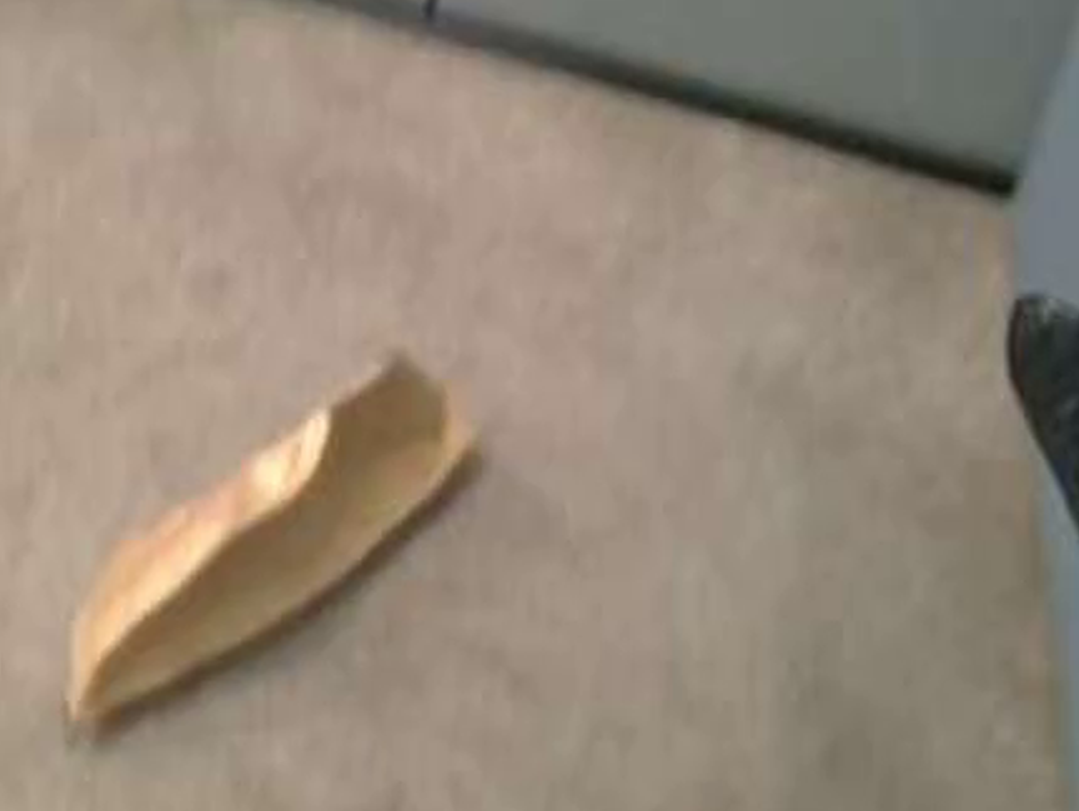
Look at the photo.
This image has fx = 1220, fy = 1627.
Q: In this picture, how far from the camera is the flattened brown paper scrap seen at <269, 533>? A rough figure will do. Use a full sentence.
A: As far as I can tell, the flattened brown paper scrap seen at <269, 533> is 536 mm from the camera.
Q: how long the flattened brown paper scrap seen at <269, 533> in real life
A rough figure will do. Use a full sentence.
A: The span of the flattened brown paper scrap seen at <269, 533> along its longest direction is 223 mm.
